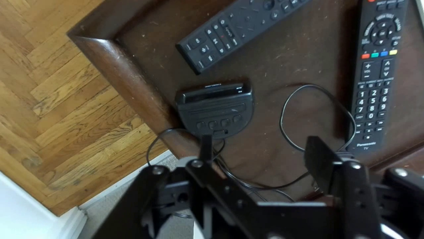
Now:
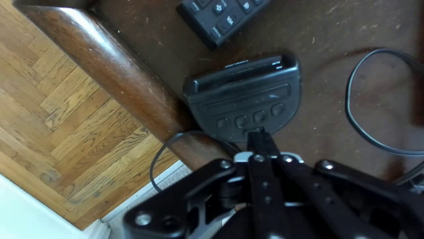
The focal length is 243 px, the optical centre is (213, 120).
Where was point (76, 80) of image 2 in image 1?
[68, 72]
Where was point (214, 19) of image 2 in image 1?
[200, 56]
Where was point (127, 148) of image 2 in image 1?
[111, 140]
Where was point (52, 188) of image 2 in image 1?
[33, 173]
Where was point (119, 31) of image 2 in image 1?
[134, 55]
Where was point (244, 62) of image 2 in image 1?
[218, 85]
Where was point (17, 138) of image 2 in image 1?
[3, 122]
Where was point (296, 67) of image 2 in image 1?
[250, 93]
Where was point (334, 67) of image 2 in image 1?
[279, 93]
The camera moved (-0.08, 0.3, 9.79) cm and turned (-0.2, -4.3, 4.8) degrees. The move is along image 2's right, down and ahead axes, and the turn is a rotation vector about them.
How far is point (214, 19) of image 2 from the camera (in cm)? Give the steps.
Same point in image 1: (200, 56)
Lens distortion: small
With the camera's turn undone = (200, 56) rotated by (0.2, 4.3, -4.8) degrees = (213, 56)
Disparity in y = 56 - 19 = 37 px
Pixels from centre = 56 - 120 = -64 px
Depth = (focal length · move down - pixels from centre · move ahead) / disparity = (243 · 0.3 - (-64) · 9.79) / 37 = (72.9 - (-626.56)) / 37 = 699.46 / 37 = 18.9 cm
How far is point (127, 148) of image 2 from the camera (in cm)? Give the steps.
Same point in image 1: (111, 140)
Lens distortion: small
With the camera's turn undone = (111, 140) rotated by (0.2, 4.3, -4.8) degrees = (134, 146)
Disparity in x = 134 - 127 = 7 px, too small to triangulate
Depth ≈ 105.0 cm
